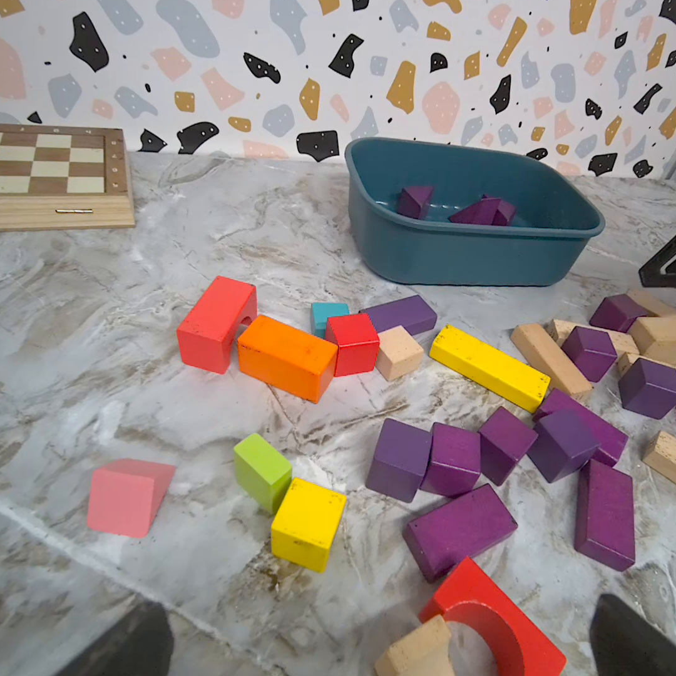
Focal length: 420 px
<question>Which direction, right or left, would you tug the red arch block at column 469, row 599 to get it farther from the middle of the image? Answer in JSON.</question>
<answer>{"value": "right"}</answer>
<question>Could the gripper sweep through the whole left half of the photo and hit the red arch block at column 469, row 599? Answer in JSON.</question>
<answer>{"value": "no"}</answer>
